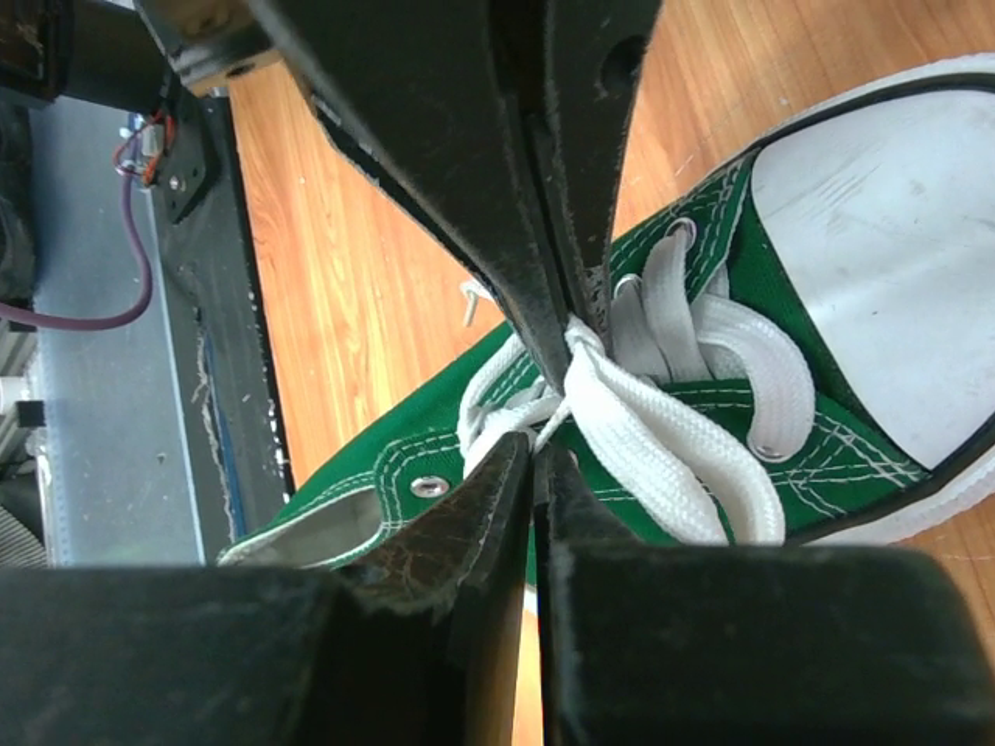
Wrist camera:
Question: If the gripper were directly over the shoe at pixel [893, 294] but should be over the white shoelace at pixel [683, 341], which way should it shift to correct the error, left or right?
Answer: left

Question: If the white shoelace at pixel [683, 341] and the shoe at pixel [893, 294] traded places, would the shoe at pixel [893, 294] then be on the right or left of the white shoelace at pixel [683, 341] in the photo?
Answer: left

